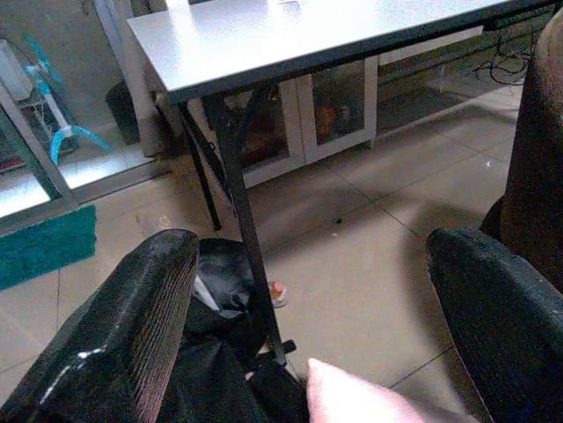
> Which has the larger depth value, the spot at [140, 253] or the spot at [303, 109]?
spot at [303, 109]
> Depth reading at the spot at [51, 181] (cm)?
143.6
> What's the range from the camera to the spot at [144, 262] (cm)?
7.6
> Can you tell how far the spot at [233, 410] is from the camera (cm)?
60.4
> Report the point-to-point distance between the spot at [140, 253] and the spot at [303, 109]. (Unit: cm)
130.3
> Compare the depth of the spot at [216, 333] and the spot at [528, 366]; which is closer to the camera?
spot at [528, 366]
